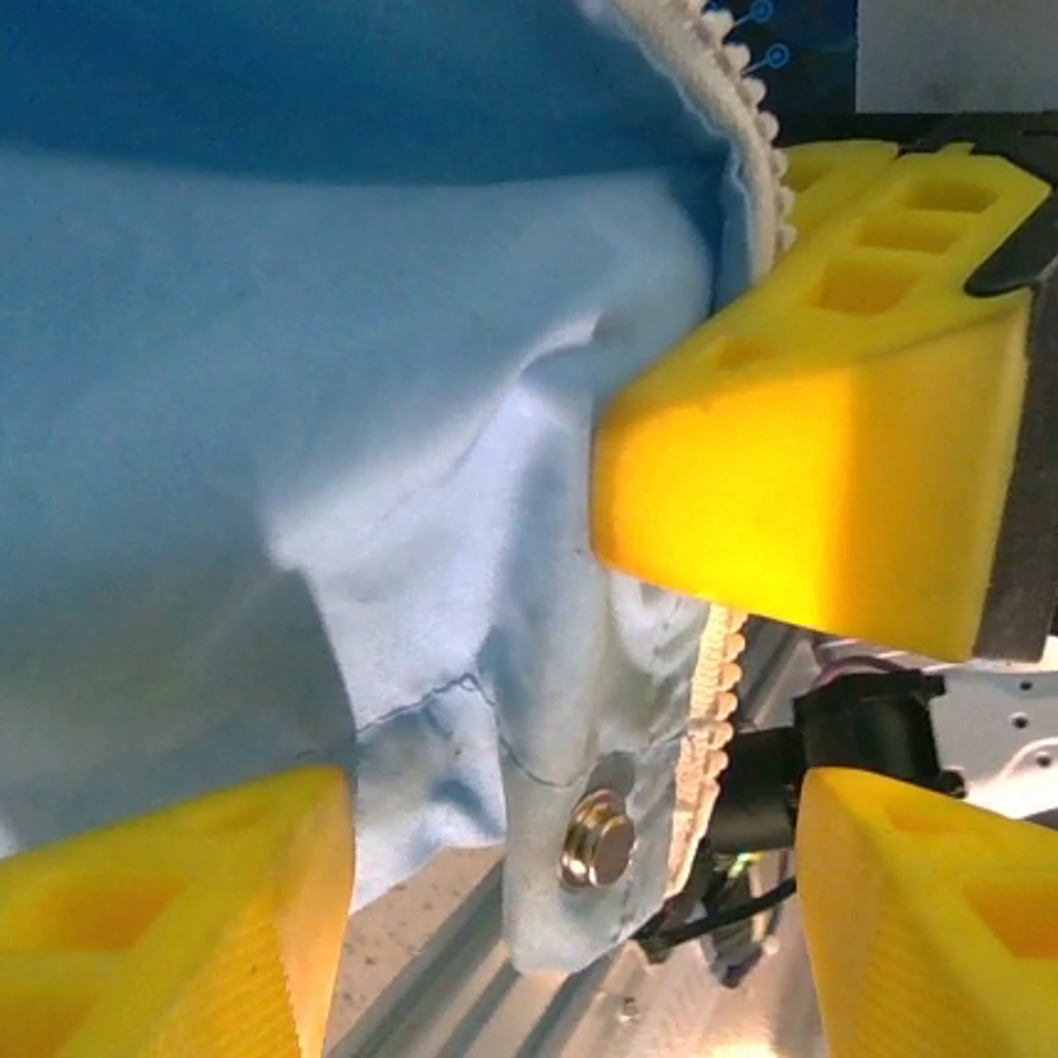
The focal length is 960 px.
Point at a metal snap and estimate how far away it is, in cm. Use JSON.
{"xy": [602, 837], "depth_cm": 9.6}
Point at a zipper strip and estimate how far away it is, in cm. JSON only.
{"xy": [721, 60], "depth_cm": 8.4}
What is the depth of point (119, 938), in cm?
7.1
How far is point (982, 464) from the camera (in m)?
0.081
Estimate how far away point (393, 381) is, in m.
0.085
